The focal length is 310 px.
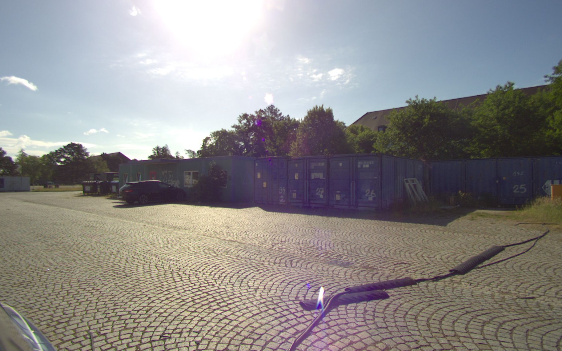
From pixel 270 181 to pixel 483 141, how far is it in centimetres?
2149

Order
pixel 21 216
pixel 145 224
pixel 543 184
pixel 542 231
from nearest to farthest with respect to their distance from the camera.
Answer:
pixel 542 231, pixel 145 224, pixel 21 216, pixel 543 184

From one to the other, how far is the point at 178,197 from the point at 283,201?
27.6 feet

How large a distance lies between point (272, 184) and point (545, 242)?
11.8m

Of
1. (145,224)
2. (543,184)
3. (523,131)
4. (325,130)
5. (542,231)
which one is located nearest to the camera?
(542,231)

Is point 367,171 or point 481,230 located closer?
point 481,230

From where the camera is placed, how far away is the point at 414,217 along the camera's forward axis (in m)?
12.6

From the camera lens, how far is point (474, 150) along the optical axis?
31294mm

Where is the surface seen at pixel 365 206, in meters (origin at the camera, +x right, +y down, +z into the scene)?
(3.75, 1.35, 13.69)

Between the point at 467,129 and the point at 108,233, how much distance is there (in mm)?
28956

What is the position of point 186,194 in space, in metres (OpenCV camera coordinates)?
(-7.09, 1.40, 22.67)

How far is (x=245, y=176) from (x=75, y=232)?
39.1 feet

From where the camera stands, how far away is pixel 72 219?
13200 mm

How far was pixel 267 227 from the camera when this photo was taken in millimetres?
10453

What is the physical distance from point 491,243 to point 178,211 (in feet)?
45.9

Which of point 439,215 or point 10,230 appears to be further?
point 439,215

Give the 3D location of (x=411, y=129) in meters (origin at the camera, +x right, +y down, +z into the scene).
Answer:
(12.30, -4.25, 29.44)

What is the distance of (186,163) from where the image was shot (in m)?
22.8

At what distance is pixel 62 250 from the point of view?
22.5 feet

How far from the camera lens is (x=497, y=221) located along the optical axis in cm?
1134

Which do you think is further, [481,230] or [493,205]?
[493,205]

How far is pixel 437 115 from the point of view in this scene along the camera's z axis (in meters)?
30.1

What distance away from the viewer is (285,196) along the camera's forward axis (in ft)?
54.2
